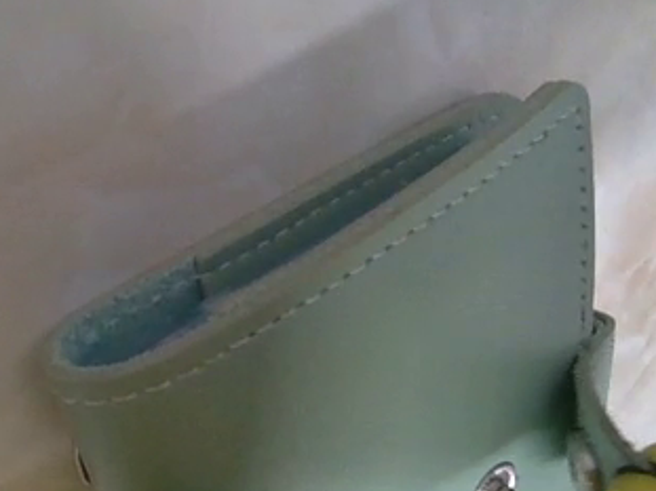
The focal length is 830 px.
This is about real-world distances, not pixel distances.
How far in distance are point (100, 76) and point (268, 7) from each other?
0.074 ft

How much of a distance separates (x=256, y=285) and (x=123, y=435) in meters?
0.020

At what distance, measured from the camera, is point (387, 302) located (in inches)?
3.68

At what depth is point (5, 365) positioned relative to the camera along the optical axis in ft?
0.269

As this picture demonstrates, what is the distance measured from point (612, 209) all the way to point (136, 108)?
113 millimetres

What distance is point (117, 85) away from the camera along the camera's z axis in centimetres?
8.2

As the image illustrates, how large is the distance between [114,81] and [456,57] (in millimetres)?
55

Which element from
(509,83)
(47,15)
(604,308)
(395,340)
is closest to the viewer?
(47,15)

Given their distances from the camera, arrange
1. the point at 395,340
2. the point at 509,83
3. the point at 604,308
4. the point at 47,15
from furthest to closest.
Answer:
the point at 604,308 > the point at 509,83 > the point at 395,340 > the point at 47,15

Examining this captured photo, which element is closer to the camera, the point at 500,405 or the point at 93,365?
the point at 93,365

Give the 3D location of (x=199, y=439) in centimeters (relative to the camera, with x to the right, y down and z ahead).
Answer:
(-1.3, 2.0, 8.3)

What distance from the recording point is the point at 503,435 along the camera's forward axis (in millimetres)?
116

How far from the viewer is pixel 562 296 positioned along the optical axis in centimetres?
11.7

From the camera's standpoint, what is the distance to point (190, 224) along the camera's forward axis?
94 millimetres

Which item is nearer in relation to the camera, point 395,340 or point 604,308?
point 395,340

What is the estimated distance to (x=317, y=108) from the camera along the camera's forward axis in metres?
0.104

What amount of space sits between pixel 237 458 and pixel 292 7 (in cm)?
5.1

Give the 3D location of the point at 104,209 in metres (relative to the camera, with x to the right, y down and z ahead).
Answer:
(-0.023, -0.004, 0.085)

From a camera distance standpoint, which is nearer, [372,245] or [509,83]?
[372,245]

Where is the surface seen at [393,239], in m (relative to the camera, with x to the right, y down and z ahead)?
(0.007, -0.001, 0.091)

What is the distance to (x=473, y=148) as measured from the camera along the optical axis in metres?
0.100

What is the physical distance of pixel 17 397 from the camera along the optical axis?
0.277ft
